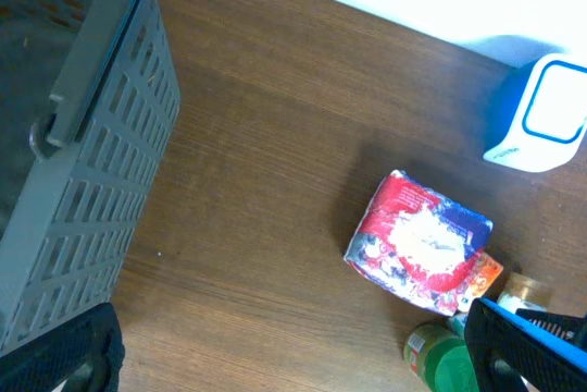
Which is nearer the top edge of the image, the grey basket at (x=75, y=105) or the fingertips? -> The grey basket at (x=75, y=105)
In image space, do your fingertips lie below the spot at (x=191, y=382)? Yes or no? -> No
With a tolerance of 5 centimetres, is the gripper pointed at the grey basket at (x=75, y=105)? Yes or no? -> No
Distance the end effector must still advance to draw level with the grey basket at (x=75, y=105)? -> 4.3 inches
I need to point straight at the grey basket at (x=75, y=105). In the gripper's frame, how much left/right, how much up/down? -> 4.4 inches left / 1.4 inches up
